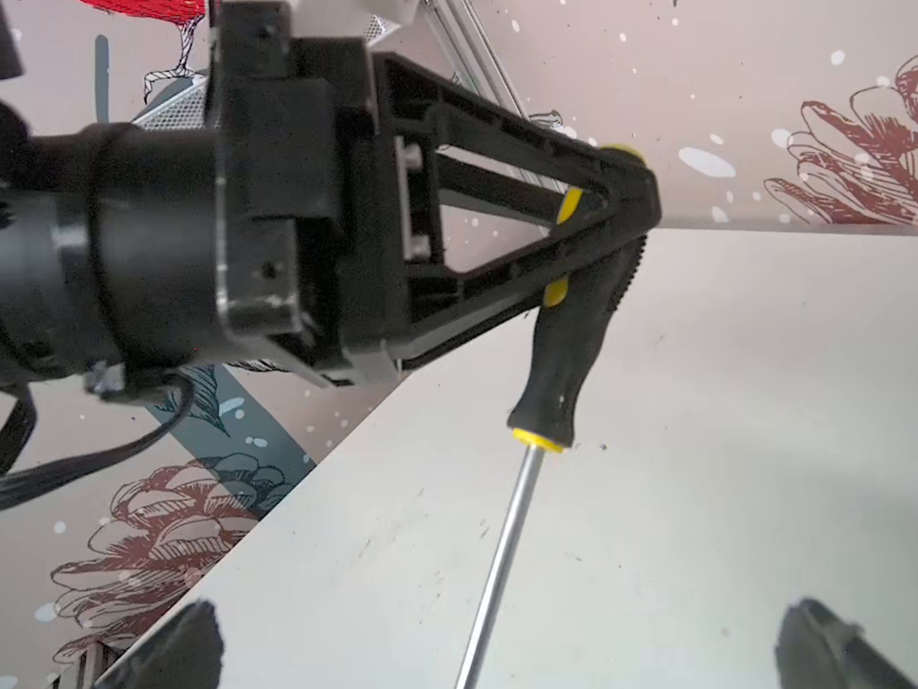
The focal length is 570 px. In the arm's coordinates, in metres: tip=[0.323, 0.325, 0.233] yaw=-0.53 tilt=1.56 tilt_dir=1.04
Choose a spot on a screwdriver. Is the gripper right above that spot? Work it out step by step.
Screwdriver: pixel (550, 367)
Going straight down, the gripper lands: below the picture
Offset right in the picture: about 0.015 m
Offset up in the picture: about 0.064 m
Picture right, in the arm's axes = (cos(yaw), sin(yaw)) = (cos(-0.53), sin(-0.53)) = (0.863, -0.506)
Picture up, in the arm's axes = (-sin(yaw), cos(yaw)) = (0.506, 0.863)
Move = offset right * picture right + offset up * picture up = 0.015 * (0.863, -0.506) + 0.064 * (0.506, 0.863) = (0.045, 0.048) m
New position = tip + move = (0.323, 0.325) + (0.045, 0.048) = (0.368, 0.373) m
Distance to move = sqrt(0.045^2 + 0.048^2) = 0.066 m
Lined up (within 0.02 m)? 0.066 >= 0.02, so no
